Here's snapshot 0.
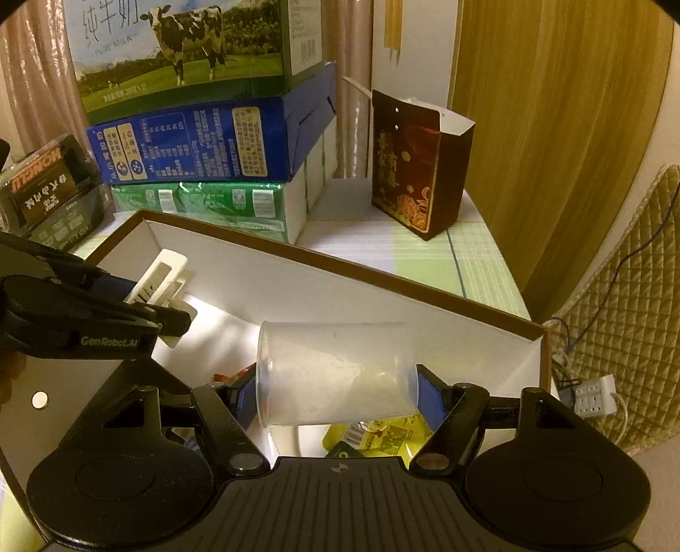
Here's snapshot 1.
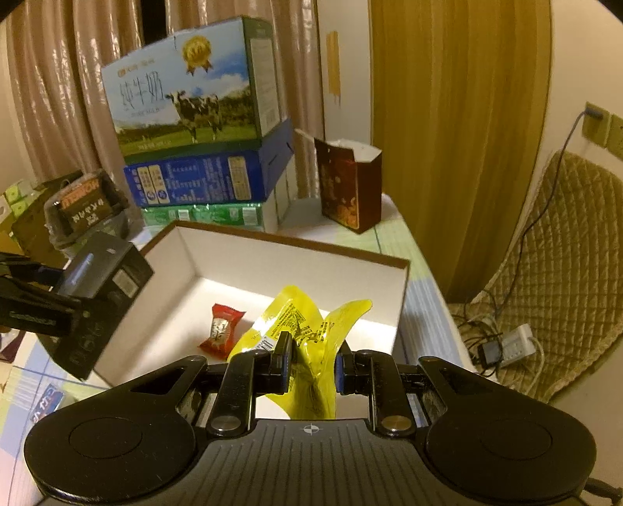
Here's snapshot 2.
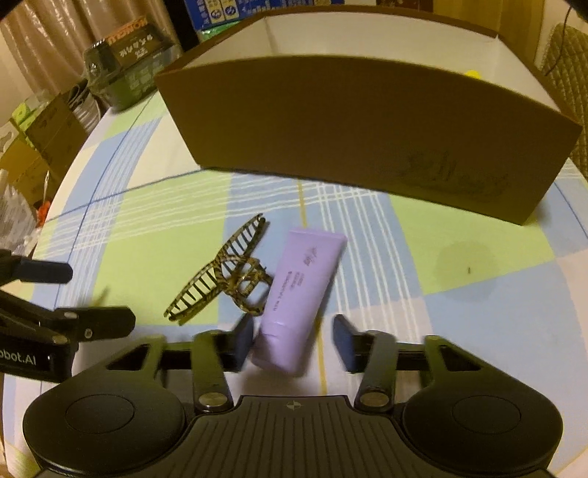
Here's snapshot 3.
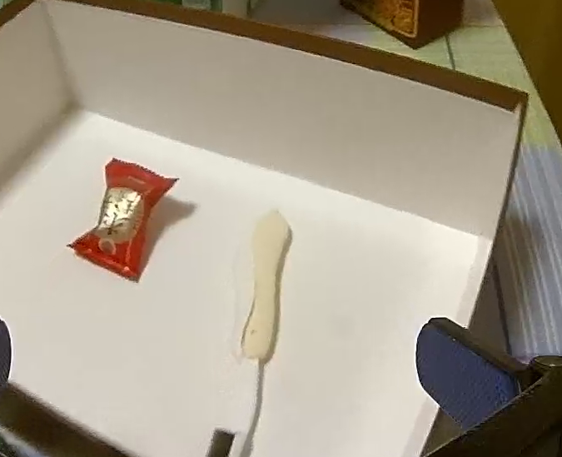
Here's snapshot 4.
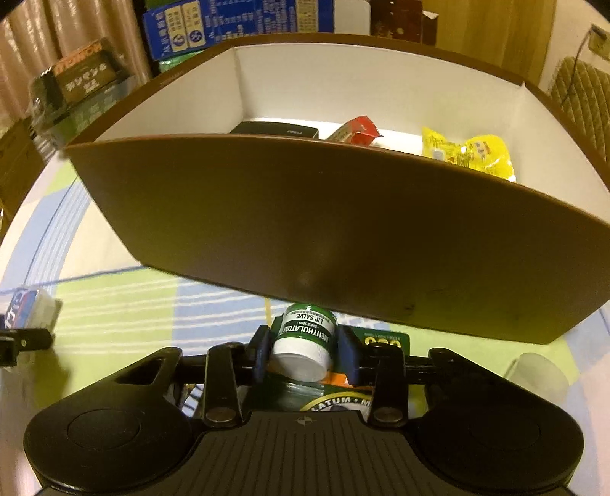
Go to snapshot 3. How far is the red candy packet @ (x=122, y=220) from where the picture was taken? ~39.8 cm
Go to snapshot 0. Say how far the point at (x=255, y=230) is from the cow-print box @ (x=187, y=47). ~22.6 cm
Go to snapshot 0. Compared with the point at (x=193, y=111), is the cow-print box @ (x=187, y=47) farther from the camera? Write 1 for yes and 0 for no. 0
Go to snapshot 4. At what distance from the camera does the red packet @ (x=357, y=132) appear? ~25.8 cm
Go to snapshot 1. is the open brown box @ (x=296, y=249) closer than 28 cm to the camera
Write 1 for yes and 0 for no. 0
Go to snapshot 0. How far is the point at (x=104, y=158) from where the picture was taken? ~31.4 cm
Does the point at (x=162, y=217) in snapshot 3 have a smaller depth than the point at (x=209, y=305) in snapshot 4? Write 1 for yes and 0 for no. 0
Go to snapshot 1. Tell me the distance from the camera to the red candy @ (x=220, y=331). ~37.8 cm
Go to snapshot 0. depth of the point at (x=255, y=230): ~36.2 cm
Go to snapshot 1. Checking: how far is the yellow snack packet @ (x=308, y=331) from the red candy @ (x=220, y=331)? ~28.3 cm
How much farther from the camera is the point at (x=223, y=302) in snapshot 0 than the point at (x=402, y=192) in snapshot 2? 8.5 cm
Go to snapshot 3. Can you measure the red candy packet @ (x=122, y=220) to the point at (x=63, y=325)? ~7.9 cm
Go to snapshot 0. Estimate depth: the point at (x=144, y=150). ~30.1 cm
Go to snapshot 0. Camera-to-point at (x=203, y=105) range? ~25.6 cm
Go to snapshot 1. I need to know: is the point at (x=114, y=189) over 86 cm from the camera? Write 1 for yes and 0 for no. 0
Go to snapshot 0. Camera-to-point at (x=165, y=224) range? ~26.3 cm
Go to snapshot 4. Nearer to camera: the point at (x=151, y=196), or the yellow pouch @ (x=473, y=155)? the point at (x=151, y=196)
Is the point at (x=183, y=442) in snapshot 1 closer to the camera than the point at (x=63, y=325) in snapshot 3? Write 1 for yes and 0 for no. 1
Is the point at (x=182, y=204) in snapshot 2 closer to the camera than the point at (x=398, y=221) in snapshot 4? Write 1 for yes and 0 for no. 0
